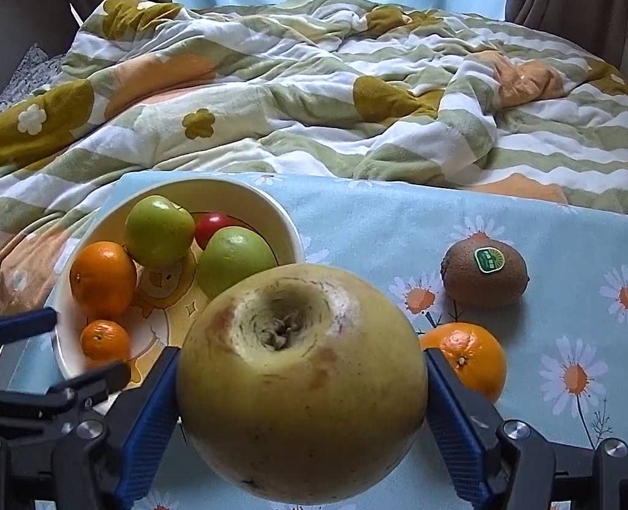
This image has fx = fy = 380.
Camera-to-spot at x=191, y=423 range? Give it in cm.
about 8.5 cm
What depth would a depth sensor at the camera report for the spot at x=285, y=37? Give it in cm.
about 79.3 cm
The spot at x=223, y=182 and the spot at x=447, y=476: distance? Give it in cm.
about 26.7 cm
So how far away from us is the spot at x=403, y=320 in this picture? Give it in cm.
about 9.5 cm
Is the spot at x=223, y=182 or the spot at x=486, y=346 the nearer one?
the spot at x=486, y=346
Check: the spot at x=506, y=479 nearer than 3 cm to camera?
no
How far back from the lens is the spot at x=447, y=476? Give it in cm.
about 18.9 cm
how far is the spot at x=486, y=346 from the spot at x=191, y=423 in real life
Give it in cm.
about 16.3 cm
